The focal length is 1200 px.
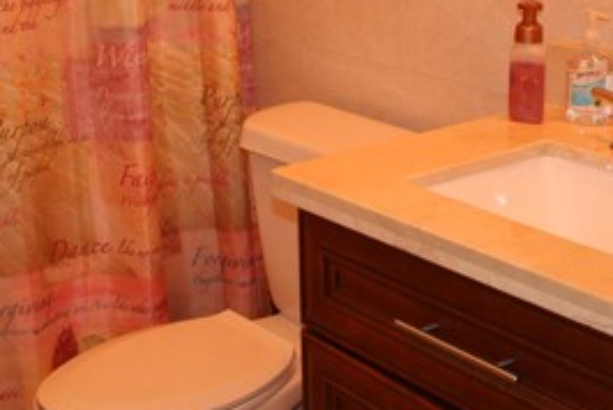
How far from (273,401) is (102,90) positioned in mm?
747

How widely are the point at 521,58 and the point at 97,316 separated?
3.69 ft

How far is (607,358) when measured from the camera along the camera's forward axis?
51.6 inches

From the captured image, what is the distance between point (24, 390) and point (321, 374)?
0.96 meters

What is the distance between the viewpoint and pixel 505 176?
1774 mm

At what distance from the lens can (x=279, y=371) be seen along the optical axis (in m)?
2.13

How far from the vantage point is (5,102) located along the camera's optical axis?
2.33 m

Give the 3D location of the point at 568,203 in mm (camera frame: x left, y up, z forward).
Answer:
(-390, 2, 1780)

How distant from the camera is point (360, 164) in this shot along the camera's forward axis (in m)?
1.72

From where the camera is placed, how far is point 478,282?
1447mm

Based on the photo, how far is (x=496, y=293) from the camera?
1.43 metres

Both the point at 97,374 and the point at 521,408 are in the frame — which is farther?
the point at 97,374

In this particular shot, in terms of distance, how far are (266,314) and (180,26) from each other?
701mm

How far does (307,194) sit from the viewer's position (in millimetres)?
1652

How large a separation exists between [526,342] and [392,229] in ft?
0.75

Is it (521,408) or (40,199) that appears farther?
(40,199)

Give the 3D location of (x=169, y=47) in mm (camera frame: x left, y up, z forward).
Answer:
(285, 329, 2489)

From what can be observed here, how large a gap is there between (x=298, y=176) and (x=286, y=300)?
27.2 inches

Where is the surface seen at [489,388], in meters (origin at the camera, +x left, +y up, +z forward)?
(-0.22, -0.22, 1.48)

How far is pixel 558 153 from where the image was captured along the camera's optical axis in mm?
1792

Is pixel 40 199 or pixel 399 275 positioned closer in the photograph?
pixel 399 275
